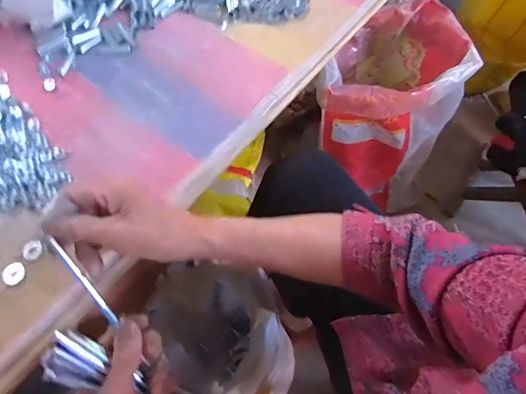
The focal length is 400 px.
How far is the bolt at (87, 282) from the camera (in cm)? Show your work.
Edge pixels: (49, 237), (118, 326)
True size ≈ 9.6 cm
Size in pixels = sqrt((118 - 49)^2 + (326 - 237)^2) = 113 px
Distance = focal length * true size / size in pixels = 400 * 9.6 / 113 = 34.0 cm
